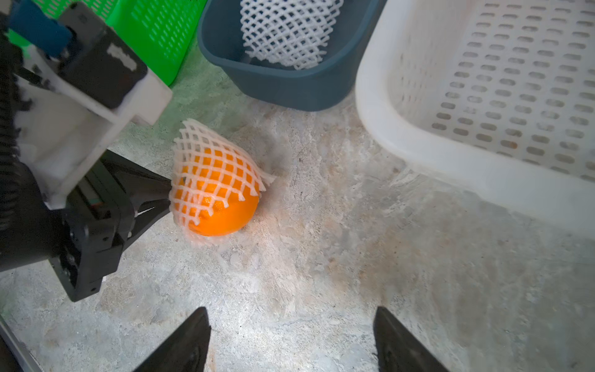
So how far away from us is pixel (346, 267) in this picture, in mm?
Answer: around 183mm
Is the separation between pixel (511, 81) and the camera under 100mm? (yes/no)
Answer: no
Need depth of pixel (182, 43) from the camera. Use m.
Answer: around 0.292m
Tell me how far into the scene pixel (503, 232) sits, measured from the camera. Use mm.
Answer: around 155mm
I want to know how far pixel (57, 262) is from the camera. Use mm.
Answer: around 140mm
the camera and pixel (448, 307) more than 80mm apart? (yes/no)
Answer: yes
